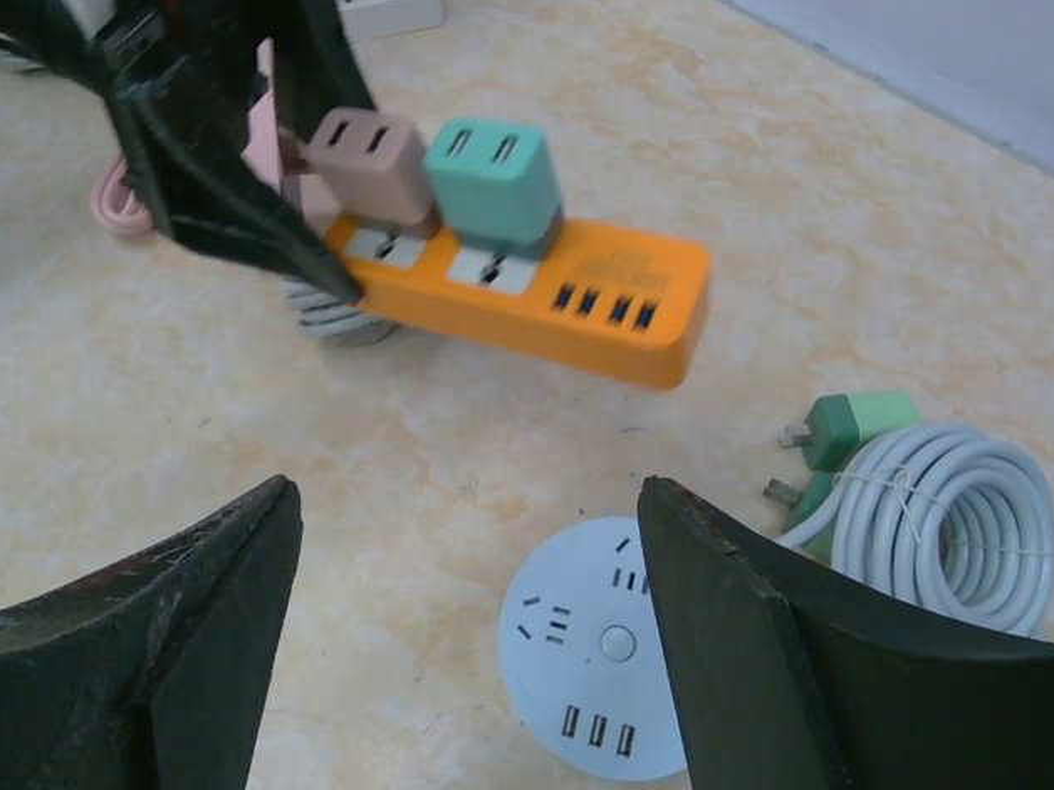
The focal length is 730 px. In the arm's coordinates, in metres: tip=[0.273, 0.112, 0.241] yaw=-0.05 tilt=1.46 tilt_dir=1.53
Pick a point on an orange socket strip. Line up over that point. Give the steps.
Orange socket strip: pixel (600, 307)
Spot straight below the gripper: (516, 693)
Error right in the image ~ 0.037 m
Error up in the image ~ 0.103 m
Image right, in the arm's axes = (cos(yaw), sin(yaw)) = (cos(-0.05), sin(-0.05)) = (0.999, -0.050)
Image up, in the arm's axes = (-sin(yaw), cos(yaw)) = (0.050, 0.999)
Move = error right * image right + error up * image up = 0.037 * (0.999, -0.050) + 0.103 * (0.050, 0.999) = (0.042, 0.101) m
Target = tip + move = (0.273, 0.112) + (0.042, 0.101) = (0.315, 0.213) m
Distance to move = sqrt(0.042**2 + 0.101**2) = 0.109 m
Already lined up (within 0.02 m)? 0.109 >= 0.02, so no
